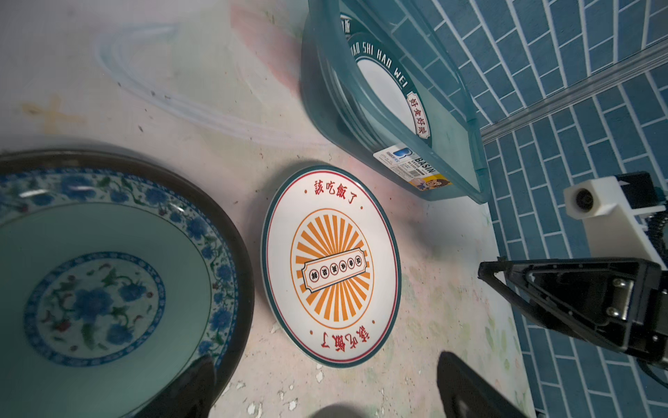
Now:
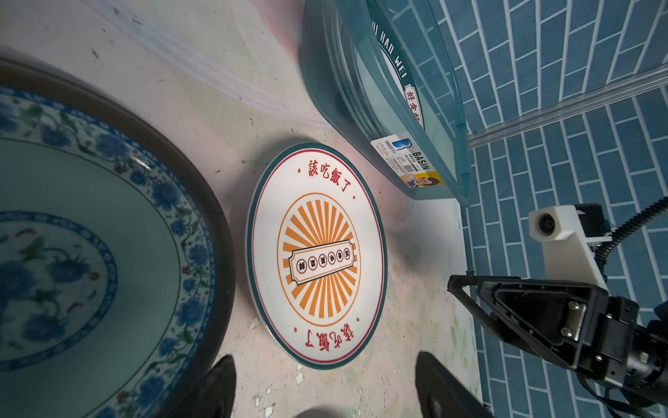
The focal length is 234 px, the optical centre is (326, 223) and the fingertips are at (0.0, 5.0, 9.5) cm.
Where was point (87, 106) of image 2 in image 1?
[138, 171]
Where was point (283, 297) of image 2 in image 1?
[298, 304]
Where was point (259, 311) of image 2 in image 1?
[276, 317]
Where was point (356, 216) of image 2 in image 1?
[365, 225]
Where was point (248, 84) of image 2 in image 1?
[257, 124]
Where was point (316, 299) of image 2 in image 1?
[330, 304]
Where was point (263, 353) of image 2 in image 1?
[284, 353]
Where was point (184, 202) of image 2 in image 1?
[210, 231]
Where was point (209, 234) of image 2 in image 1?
[231, 255]
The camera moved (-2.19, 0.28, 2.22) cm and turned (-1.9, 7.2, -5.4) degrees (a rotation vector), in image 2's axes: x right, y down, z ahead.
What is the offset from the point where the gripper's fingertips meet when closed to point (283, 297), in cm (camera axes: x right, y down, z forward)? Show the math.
In image 1: (298, 304)
Lens distortion: small
Corrected for the turn = (298, 304) rotated by (1.9, -7.2, 5.4) degrees = (261, 293)
Parallax in x = 261 - 283 = -22 px
Pixels from centre = 261 - 326 = -65 px
Depth = (focal length * move right - pixels from centre * move ahead) / parallax = (234 * (-2.19) - (-65) * 2.22) / (-22) = (-512.46 - (-144.3)) / (-22) = -368.16 / (-22) = 16.7 cm
Right of the camera ~ -3.1 cm
Down from the camera ~ 4.9 cm
From the fingertips = (right, down, depth) - fingertips = (-3.1, 4.9, 16.7) - (0.0, 5.0, 9.5) = (-3.1, -0.1, 7.2) cm
Between the fingers? no
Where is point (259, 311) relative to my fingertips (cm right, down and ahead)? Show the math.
In image 1: (276, 317)
Lens distortion: small
Corrected for the turn = (276, 317) rotated by (1.9, -7.2, 5.4) degrees = (236, 305)
Parallax in x = 236 - 259 = -23 px
Pixels from centre = 236 - 326 = -90 px
Depth = (focal length * move right - pixels from centre * move ahead) / parallax = (234 * (-2.19) - (-90) * 2.22) / (-23) = (-512.46 - (-199.8)) / (-23) = -312.66 / (-23) = 13.6 cm
Right of the camera ~ -3.9 cm
Down from the camera ~ 4.7 cm
From the fingertips = (right, down, depth) - fingertips = (-3.9, 4.7, 13.6) - (0.0, 5.0, 9.5) = (-3.9, -0.3, 4.1) cm
Between the fingers? no
